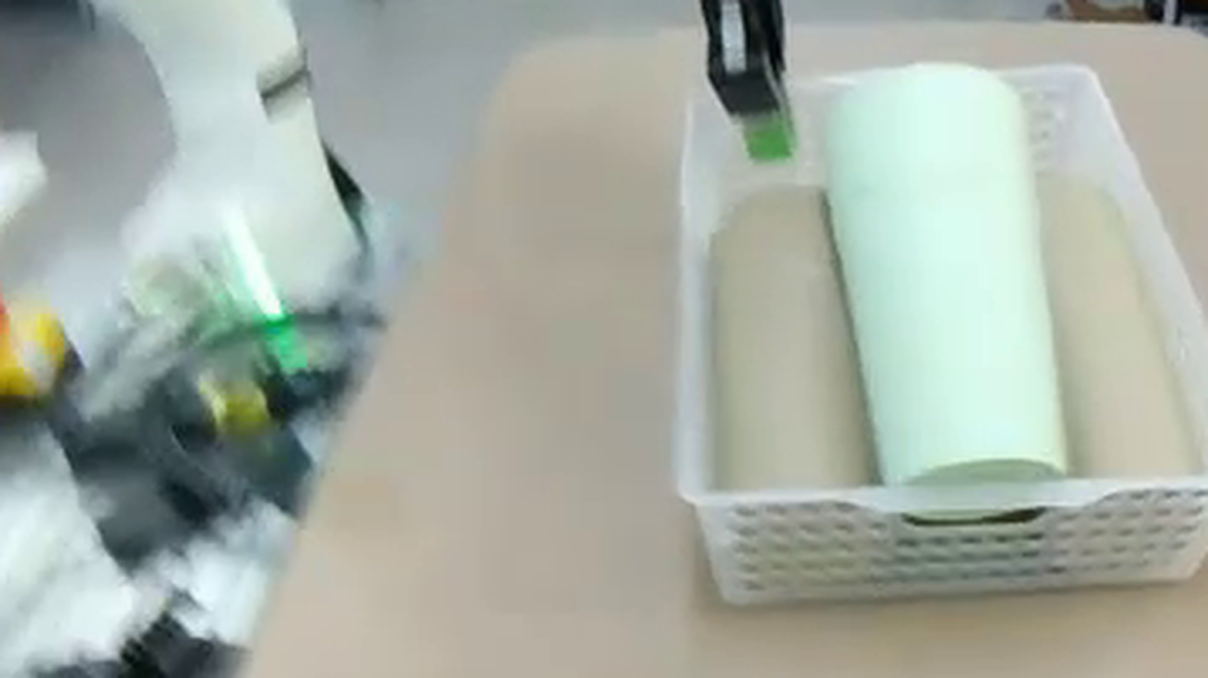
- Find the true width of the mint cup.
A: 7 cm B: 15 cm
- A
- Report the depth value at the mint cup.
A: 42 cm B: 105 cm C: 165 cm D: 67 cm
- A
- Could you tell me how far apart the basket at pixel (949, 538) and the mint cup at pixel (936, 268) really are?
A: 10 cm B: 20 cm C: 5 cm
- A
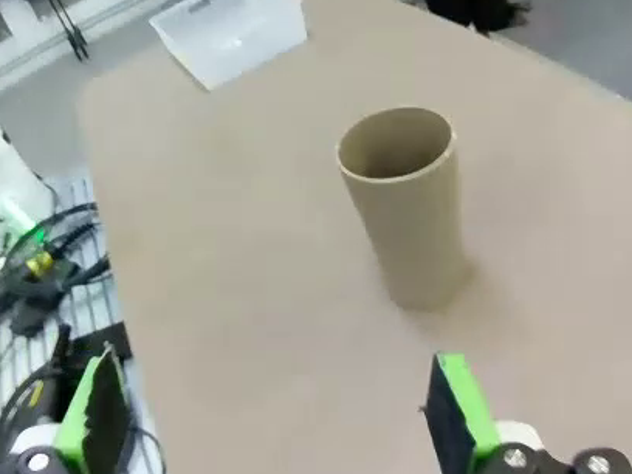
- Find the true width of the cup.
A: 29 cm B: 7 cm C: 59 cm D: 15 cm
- B
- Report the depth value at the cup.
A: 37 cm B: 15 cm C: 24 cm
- A
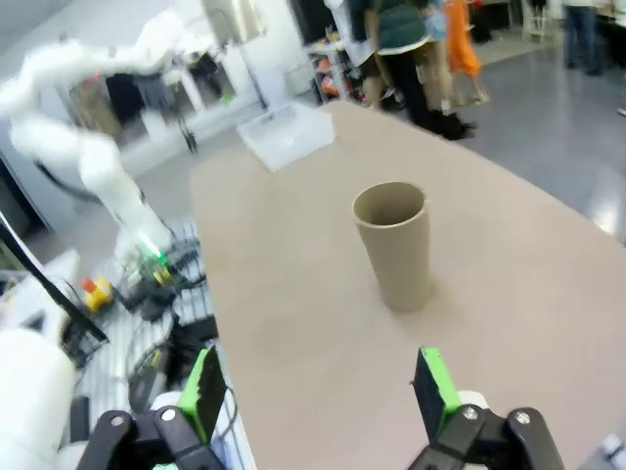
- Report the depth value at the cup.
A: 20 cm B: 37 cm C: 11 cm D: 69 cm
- B
